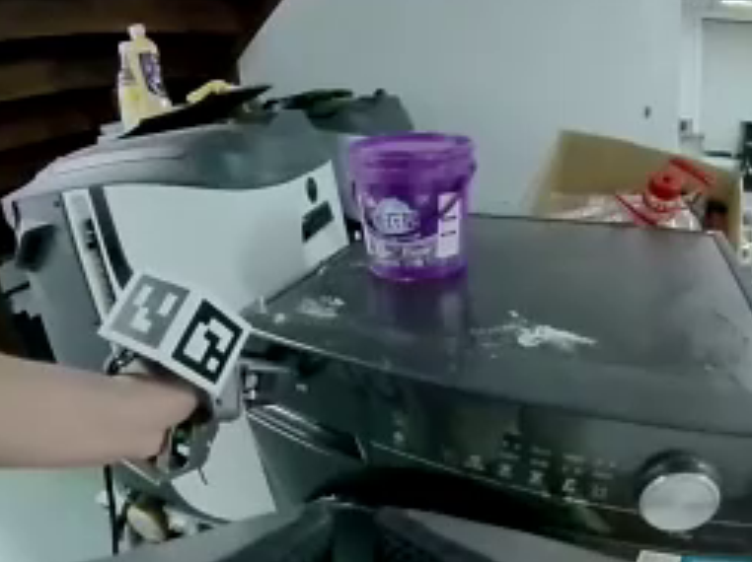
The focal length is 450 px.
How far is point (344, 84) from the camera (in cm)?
187.3
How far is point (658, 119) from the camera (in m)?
1.612
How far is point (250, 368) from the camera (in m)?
0.385
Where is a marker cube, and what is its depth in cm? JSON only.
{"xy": [173, 335], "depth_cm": 30.5}
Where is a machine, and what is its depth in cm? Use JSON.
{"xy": [555, 353], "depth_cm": 40.7}
